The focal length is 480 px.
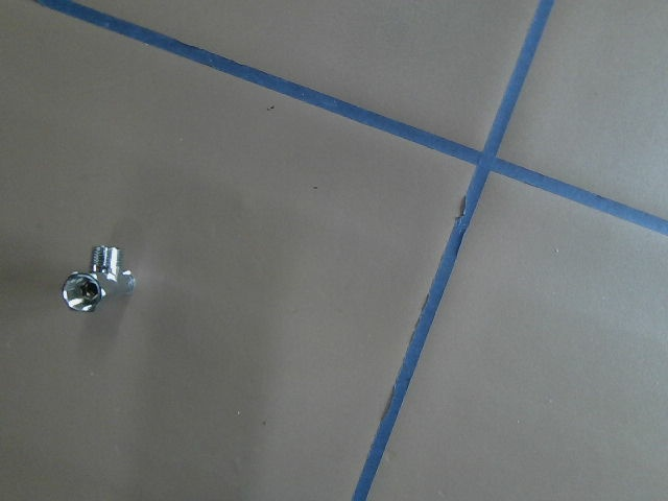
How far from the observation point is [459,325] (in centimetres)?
35.6

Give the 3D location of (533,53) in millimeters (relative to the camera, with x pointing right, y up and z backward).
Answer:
(143, 141, -348)

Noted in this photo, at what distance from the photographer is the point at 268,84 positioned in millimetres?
346

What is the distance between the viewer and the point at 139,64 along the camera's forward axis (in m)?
0.34

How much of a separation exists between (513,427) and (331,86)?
28.5 cm

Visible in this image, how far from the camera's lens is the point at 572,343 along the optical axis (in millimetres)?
358

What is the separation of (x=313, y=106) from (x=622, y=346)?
0.29 m

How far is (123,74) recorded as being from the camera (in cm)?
34.3

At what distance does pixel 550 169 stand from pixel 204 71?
0.26 meters

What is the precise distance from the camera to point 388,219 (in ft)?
1.15

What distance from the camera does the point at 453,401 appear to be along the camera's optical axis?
0.36 metres

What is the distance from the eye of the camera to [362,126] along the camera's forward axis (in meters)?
0.35

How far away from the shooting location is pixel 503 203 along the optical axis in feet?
1.16

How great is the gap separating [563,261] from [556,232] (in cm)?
2.2

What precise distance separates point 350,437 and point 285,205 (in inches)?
7.02

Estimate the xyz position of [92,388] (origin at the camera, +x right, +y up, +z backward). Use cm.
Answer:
(-17.8, -10.2, -35.2)

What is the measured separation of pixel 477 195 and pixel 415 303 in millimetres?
90

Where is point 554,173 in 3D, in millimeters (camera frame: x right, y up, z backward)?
(160, 55, -352)
